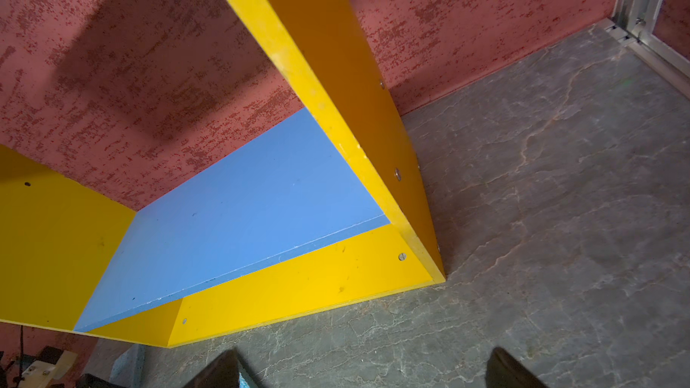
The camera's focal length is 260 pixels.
* **L/R of the blue board at (280,200) w.r.t. gripper:** left
* **the blue board at (280,200) depth value (millimetres):** 257
